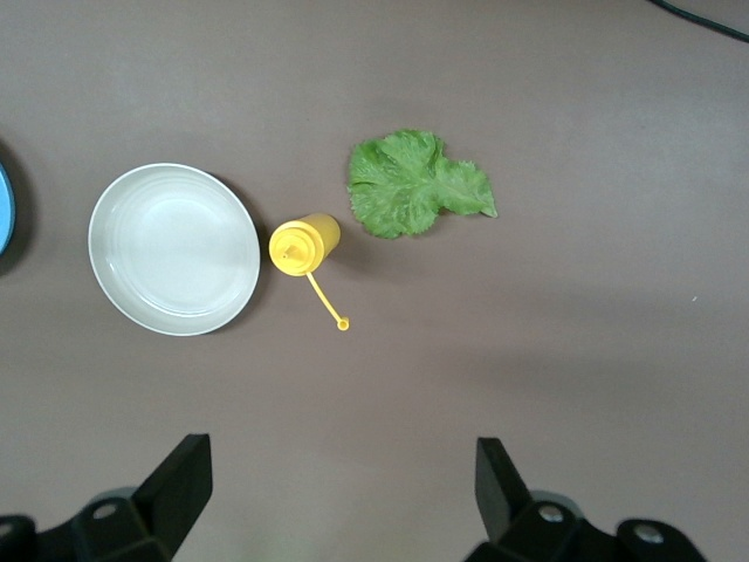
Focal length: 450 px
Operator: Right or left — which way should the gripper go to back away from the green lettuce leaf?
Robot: Left
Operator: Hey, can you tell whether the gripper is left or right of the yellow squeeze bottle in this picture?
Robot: Right
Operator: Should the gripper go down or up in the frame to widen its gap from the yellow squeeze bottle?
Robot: Down
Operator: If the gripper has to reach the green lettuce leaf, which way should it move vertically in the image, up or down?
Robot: Up
